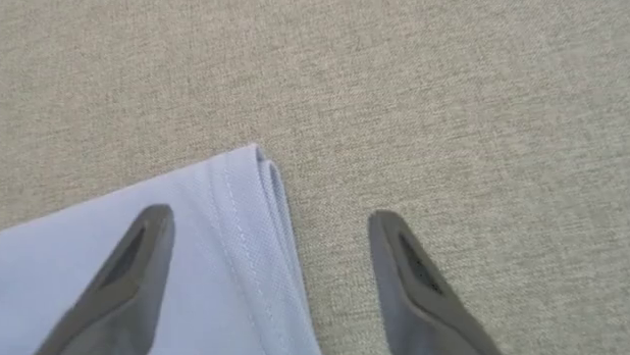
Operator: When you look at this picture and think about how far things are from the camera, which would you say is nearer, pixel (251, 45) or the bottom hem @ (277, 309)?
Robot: bottom hem @ (277, 309)
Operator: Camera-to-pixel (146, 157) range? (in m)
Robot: 0.185
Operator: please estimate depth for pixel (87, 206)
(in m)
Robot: 0.175
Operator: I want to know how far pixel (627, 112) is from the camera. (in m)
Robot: 0.162
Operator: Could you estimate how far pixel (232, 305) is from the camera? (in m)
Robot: 0.157
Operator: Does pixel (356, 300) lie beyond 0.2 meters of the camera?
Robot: Nope
